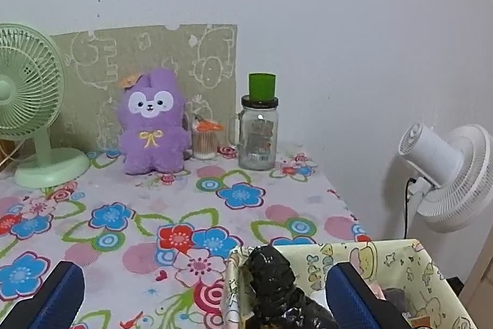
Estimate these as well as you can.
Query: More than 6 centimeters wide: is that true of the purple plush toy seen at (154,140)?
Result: yes
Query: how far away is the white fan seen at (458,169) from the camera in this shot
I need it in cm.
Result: 60.9 centimeters
